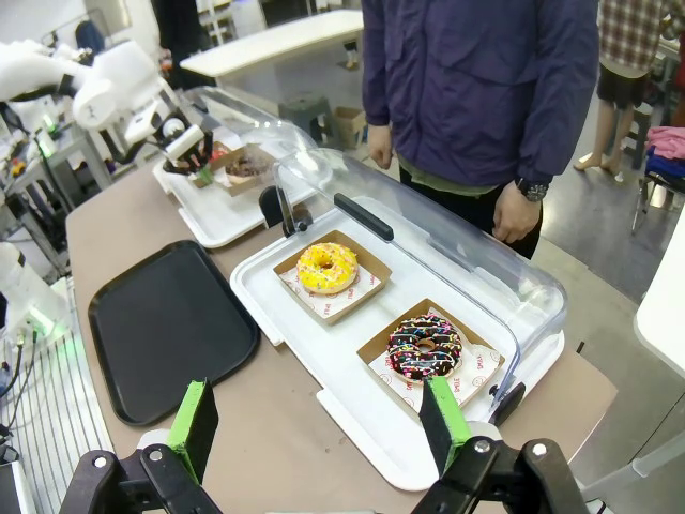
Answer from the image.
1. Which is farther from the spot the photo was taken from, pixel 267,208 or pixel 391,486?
Pixel 267,208, it's more distant.
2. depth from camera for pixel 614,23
It's roughly 1073 mm from the lens.
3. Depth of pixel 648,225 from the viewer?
1450 mm.
